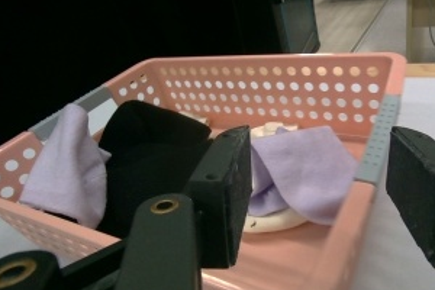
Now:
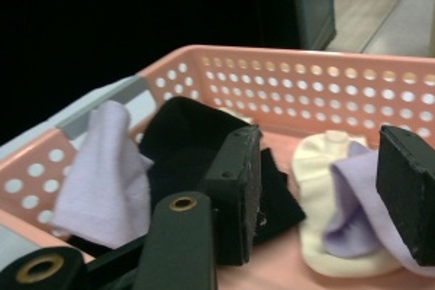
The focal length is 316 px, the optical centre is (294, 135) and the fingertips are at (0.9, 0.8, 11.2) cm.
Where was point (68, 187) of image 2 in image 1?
[36, 173]
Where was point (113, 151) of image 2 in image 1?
[70, 143]
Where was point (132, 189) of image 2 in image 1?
[90, 174]
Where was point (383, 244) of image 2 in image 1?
[287, 202]
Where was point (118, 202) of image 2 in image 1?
[73, 180]
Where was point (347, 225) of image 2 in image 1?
[265, 192]
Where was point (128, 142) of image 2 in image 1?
[87, 138]
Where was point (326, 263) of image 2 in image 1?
[248, 222]
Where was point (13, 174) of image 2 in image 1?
out of view
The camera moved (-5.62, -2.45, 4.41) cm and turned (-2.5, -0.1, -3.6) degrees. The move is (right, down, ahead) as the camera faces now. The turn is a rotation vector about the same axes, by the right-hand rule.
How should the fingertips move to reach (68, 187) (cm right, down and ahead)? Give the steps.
In image 1: (36, 173)
Lens distortion: small
Without the rotation = (36, 173) rotated by (2.5, 0.1, 3.6) degrees = (36, 143)
Shift in y = 143 − 187 = -44 px
Pixels from centre = 143 − 135 = 8 px
Depth = (focal length × move down − pixels from centre × move ahead) / shift = (316 × (-2.45) − 8 × 4.41) / (-44) = (-774.2 − 35.28) / (-44) = -809.48 / (-44) = 18.4 cm
Right of the camera ≈ -13.3 cm
Down from the camera ≈ 3.1 cm
From the fingertips = (right, down, depth) − fingertips = (-13.3, 3.1, 18.4) − (0.9, 0.8, 11.2) = (-14.2, 2.3, 7.2) cm
Between the fingers? no
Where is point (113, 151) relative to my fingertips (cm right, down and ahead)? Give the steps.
In image 1: (70, 143)
Lens distortion: small
Without the rotation = (70, 143) rotated by (2.5, 0.1, 3.6) degrees = (71, 115)
Shift in x = 71 − 113 = -42 px
Pixels from centre = 71 − 294 = -223 px
Depth = (focal length × move right − pixels from centre × move ahead) / shift = (316 × (-5.62) − (-223) × 4.41) / (-42) = (-1775.92 − (-983.43)) / (-42) = -792.49 / (-42) = 18.9 cm
Right of the camera = (x − centre x) × depth / focal length = (113 − 294) × 18.9 / 316 = -10.8 cm
Down from the camera = (y − centre y) × depth / focal length = (151 − 135) × 18.9 / 316 = 1.0 cm
From the fingertips = (right, down, depth) − fingertips = (-10.8, 1.0, 18.9) − (0.9, 0.8, 11.2) = (-11.7, 0.2, 7.7) cm
Between the fingers? no
